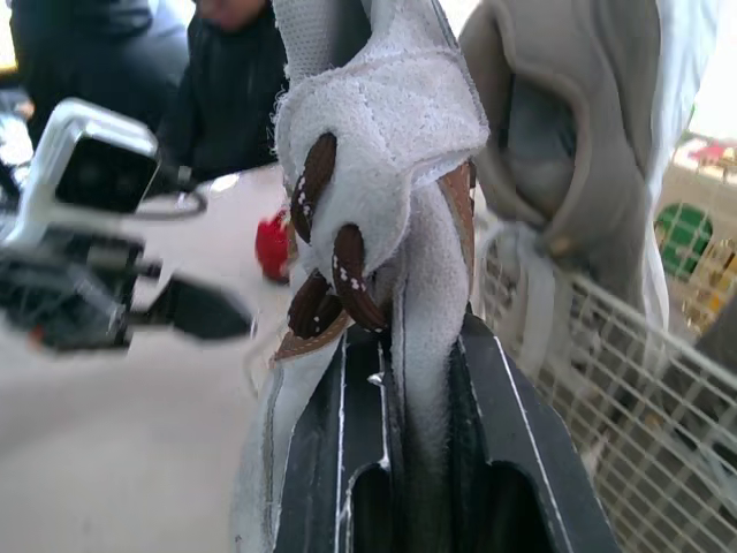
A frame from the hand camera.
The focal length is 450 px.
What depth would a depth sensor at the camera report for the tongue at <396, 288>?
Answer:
It's about 0.073m away.
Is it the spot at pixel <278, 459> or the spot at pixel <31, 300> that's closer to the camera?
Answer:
The spot at pixel <278, 459> is in front.
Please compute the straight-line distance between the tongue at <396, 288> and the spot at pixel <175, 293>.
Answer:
0.201m or so.
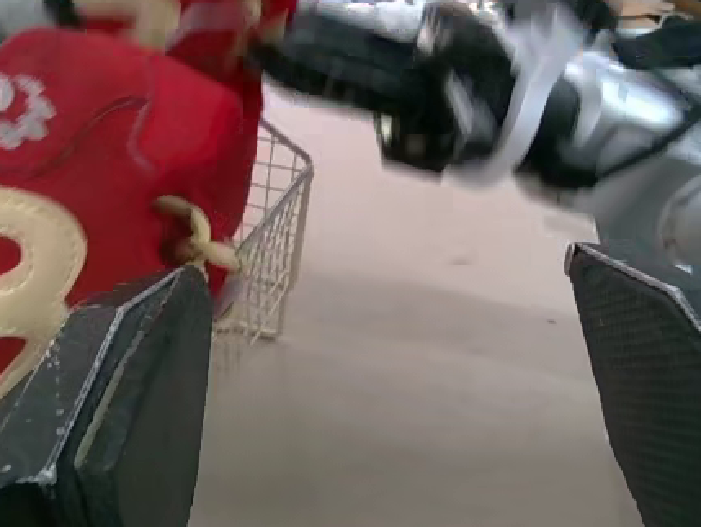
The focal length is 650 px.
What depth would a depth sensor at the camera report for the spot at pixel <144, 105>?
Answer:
It's about 0.150m away.
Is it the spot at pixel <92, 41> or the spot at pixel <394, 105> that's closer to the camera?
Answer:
The spot at pixel <92, 41> is in front.
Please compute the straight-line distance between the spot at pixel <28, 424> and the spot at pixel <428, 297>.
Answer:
0.378m or so.
